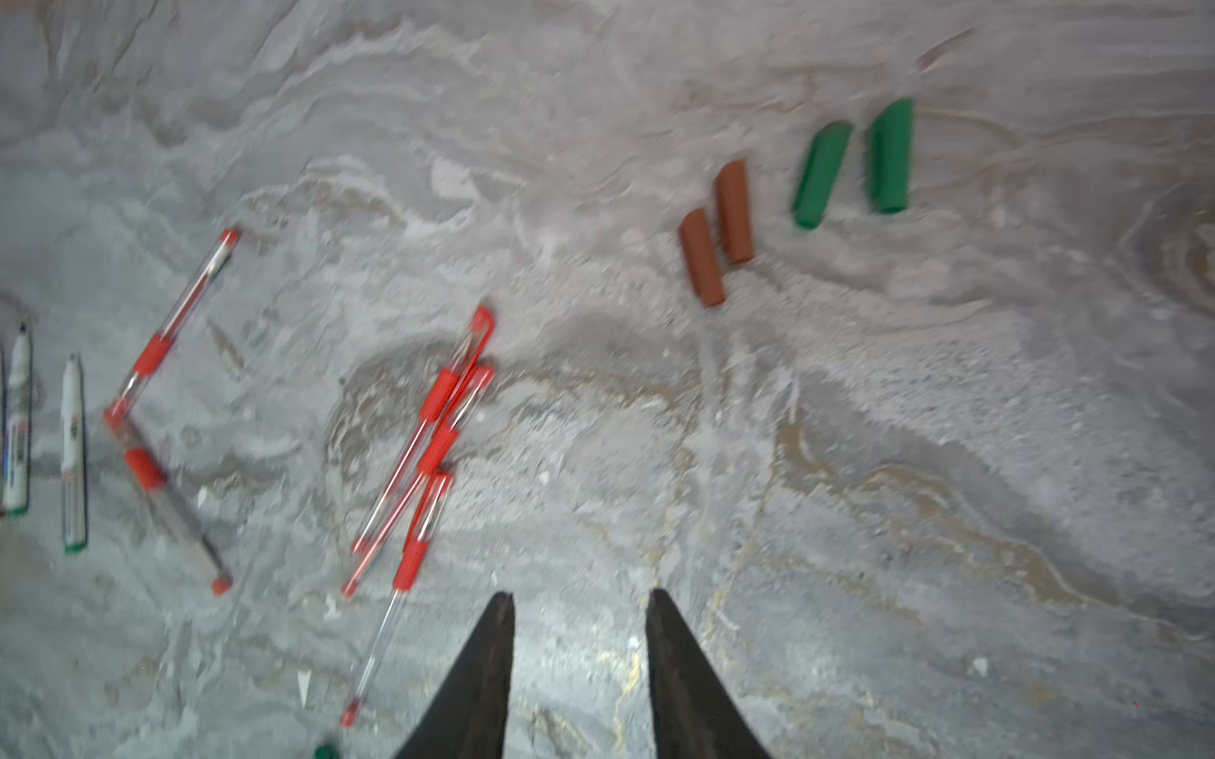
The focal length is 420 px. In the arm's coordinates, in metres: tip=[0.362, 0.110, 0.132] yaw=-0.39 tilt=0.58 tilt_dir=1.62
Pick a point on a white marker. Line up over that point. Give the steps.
White marker: at (82, 541)
Where the gripper would land: (638, 496)
Gap right in the picture: about -0.398 m
Gap up in the picture: about -0.050 m
Picture right, in the arm's axes = (cos(yaw), sin(yaw)) = (cos(-0.39), sin(-0.39)) = (0.925, -0.380)
Picture up, in the arm's axes = (-sin(yaw), cos(yaw)) = (0.380, 0.925)
Move = gap right * picture right + gap up * picture up = -0.398 * (0.925, -0.380) + (-0.050) * (0.380, 0.925) = (-0.387, 0.105) m
Goal = tip + move = (0.362, 0.110) + (-0.387, 0.105) = (-0.025, 0.215) m
Length of the move = sqrt((-0.387)^2 + 0.105^2) = 0.401 m
Already lined up (within 0.02 m)? 0.401 >= 0.02, so no
